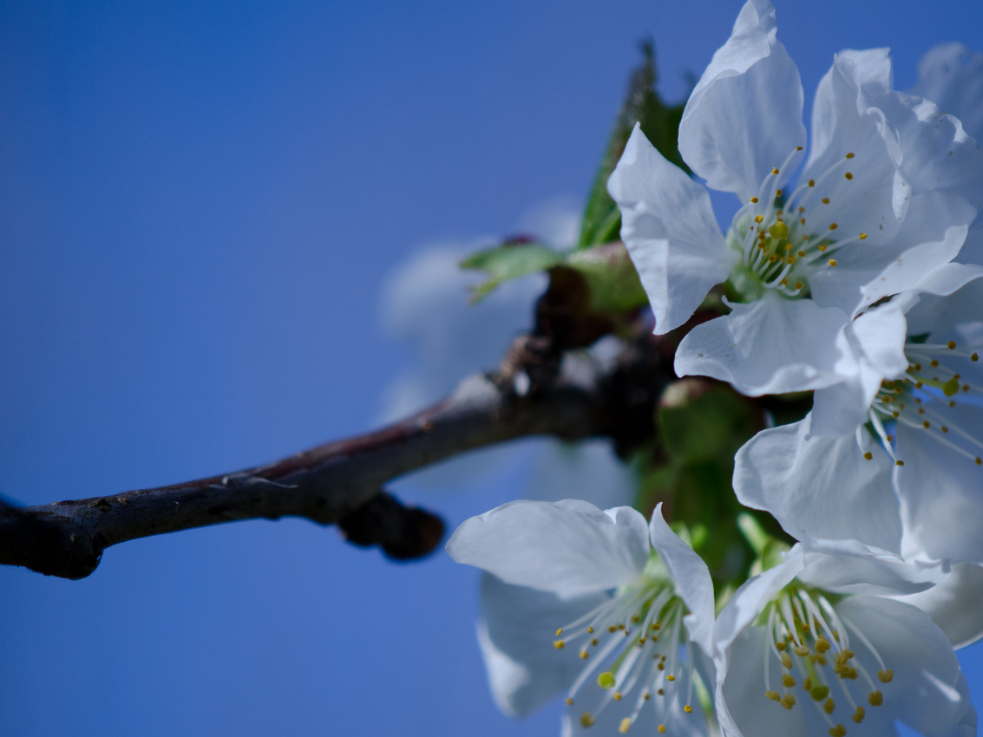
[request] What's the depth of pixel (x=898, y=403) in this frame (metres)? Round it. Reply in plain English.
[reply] Relative to the camera, pixel (x=898, y=403) sits at a depth of 0.09 m.
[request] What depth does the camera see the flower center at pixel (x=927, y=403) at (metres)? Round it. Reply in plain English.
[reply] The flower center at pixel (x=927, y=403) is at a depth of 0.09 m.
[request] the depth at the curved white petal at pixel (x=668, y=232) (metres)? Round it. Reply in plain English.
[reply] Judging by eye, the curved white petal at pixel (x=668, y=232) is 0.08 m from the camera.
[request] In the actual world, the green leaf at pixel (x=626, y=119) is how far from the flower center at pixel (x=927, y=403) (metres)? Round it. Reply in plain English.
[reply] The green leaf at pixel (x=626, y=119) and the flower center at pixel (x=927, y=403) sit about 0.04 m from each other.
